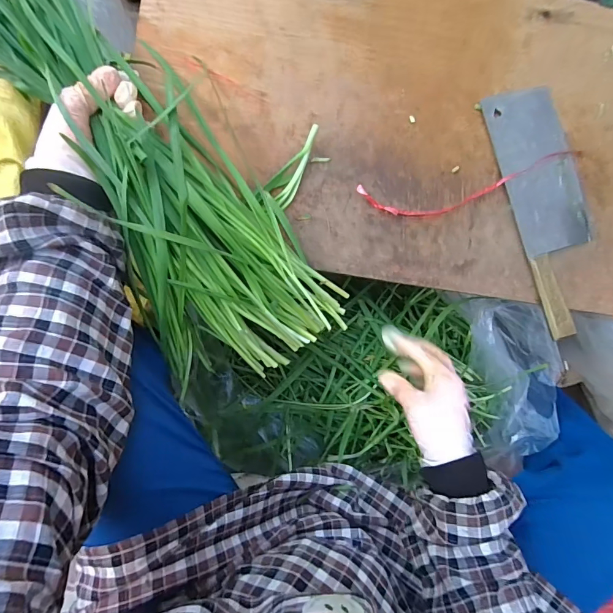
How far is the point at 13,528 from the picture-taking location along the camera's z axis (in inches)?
7.77

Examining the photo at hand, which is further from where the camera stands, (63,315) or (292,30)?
(292,30)

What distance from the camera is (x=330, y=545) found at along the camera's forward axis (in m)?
0.374

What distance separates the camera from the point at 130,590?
0.339 m

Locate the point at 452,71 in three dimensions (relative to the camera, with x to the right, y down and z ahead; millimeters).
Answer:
(174, -279, 456)

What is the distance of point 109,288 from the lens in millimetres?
321

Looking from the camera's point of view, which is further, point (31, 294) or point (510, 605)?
point (510, 605)

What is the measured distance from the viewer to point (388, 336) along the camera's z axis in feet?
1.501

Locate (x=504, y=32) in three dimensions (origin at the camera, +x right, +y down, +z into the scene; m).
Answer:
(0.239, -0.331, 0.464)

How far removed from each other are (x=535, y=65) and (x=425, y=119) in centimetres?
16.4

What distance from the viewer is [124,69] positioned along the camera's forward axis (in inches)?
13.94

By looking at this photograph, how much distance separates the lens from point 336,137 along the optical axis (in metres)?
0.432

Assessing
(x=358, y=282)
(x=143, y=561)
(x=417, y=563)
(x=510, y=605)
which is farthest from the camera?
(x=358, y=282)

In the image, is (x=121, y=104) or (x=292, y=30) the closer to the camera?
(x=121, y=104)

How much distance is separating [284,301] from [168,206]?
0.457ft

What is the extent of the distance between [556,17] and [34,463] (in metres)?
0.696

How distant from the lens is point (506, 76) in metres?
0.463

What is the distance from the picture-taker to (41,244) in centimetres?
28.7

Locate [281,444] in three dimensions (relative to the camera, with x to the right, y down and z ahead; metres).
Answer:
(-0.035, 0.195, 0.545)

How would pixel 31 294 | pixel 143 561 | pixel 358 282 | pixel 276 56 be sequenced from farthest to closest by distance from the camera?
pixel 358 282 > pixel 276 56 > pixel 143 561 > pixel 31 294

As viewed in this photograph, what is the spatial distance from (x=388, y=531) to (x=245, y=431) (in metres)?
0.228

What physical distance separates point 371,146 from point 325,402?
339mm

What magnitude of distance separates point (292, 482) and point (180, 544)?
131mm
